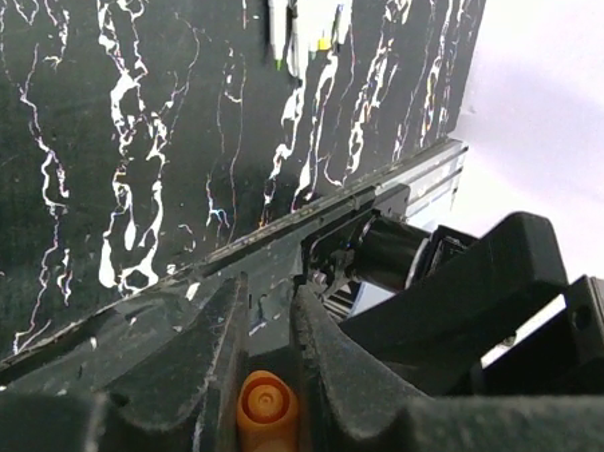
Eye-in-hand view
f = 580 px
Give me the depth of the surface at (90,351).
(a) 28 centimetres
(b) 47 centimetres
a
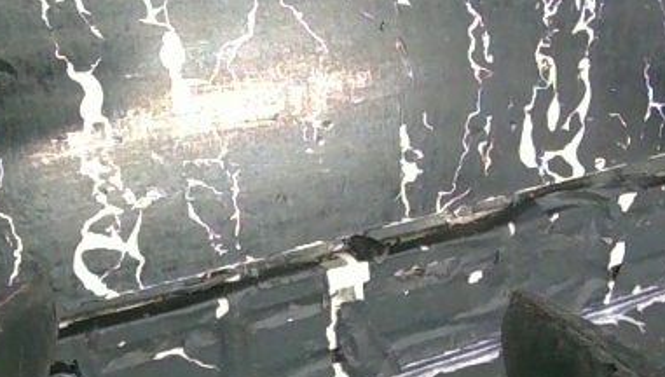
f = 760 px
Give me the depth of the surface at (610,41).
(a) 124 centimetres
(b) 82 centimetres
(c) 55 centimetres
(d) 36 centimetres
d
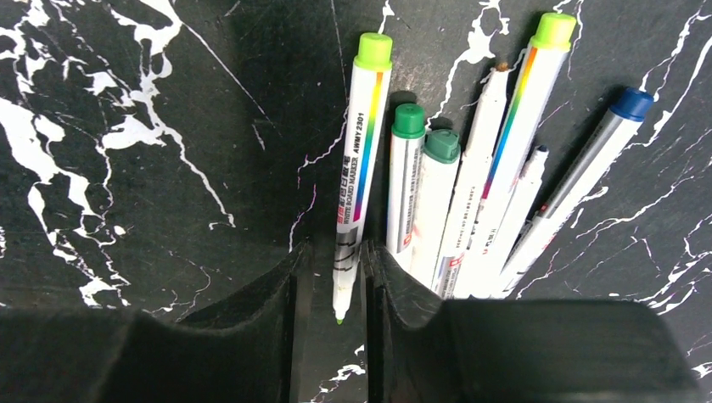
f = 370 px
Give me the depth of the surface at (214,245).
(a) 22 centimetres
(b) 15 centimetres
b
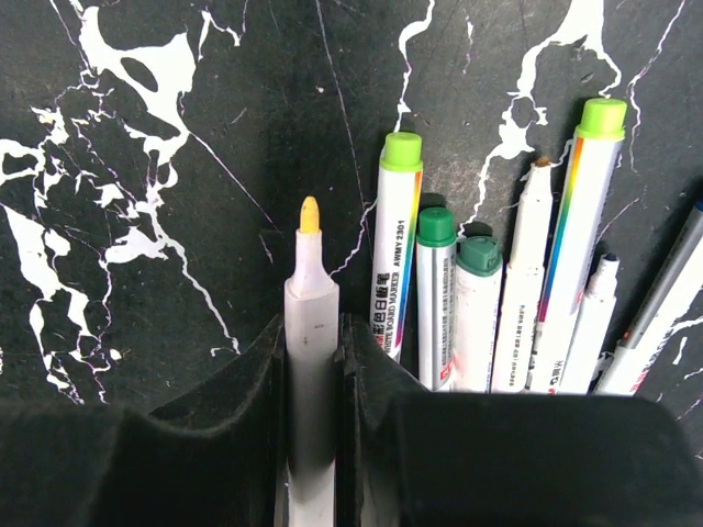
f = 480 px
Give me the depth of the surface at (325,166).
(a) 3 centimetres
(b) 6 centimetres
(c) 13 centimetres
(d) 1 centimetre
c
